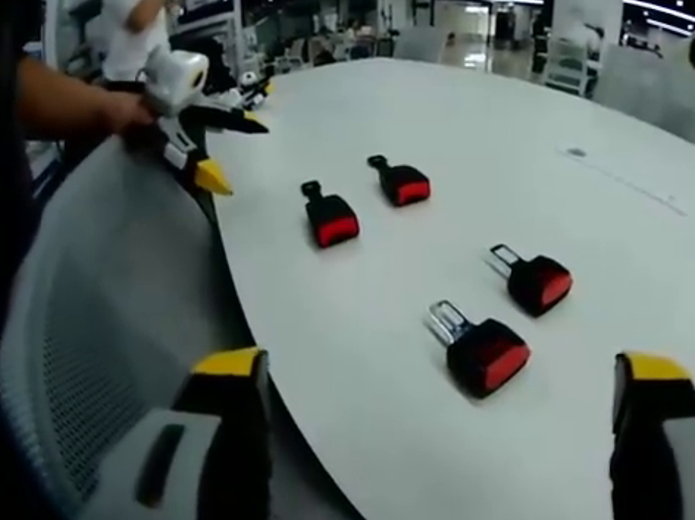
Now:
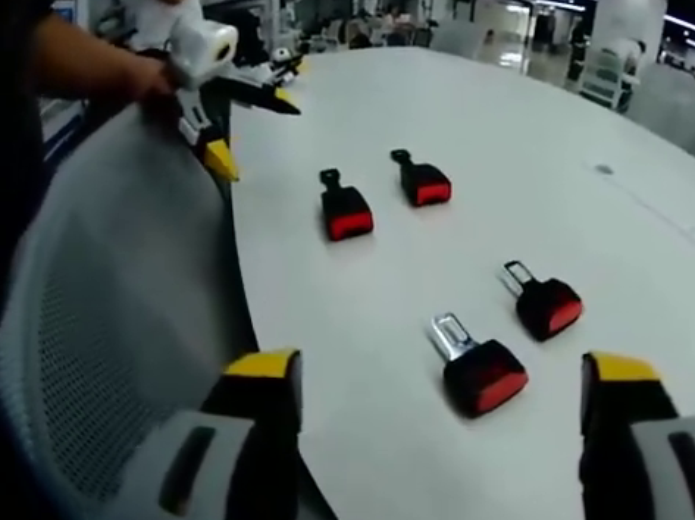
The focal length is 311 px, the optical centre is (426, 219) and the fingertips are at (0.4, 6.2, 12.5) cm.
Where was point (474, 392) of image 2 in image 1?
[479, 372]
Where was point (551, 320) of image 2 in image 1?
[543, 295]
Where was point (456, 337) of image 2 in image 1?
[452, 321]
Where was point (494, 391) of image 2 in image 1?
[499, 369]
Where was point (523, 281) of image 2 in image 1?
[511, 262]
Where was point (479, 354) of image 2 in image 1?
[478, 335]
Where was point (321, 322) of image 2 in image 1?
[318, 326]
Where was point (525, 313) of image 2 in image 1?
[516, 292]
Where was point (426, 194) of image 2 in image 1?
[407, 194]
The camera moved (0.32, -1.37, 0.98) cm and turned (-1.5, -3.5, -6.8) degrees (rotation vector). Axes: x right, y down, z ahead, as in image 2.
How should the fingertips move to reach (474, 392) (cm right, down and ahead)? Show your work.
In image 1: (479, 372)
Lens distortion: too large to triangulate
Estimated depth ≈ 18.1 cm
Right of the camera ≈ 3.1 cm
Down from the camera ≈ 11.4 cm
Offset = (right, down, depth) − fingertips = (3.1, 11.4, 18.1) − (0.4, 6.2, 12.5) = (2.7, 5.2, 5.6) cm
Would the fingertips close on that exact spot? no
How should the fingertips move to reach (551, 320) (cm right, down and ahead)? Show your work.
In image 1: (543, 295)
Lens distortion: too large to triangulate
Estimated depth ≈ 23.3 cm
Right of the camera ≈ 10.3 cm
Down from the camera ≈ 8.4 cm
Offset = (right, down, depth) − fingertips = (10.3, 8.4, 23.3) − (0.4, 6.2, 12.5) = (9.9, 2.2, 10.8) cm
Would the fingertips close on that exact spot? no
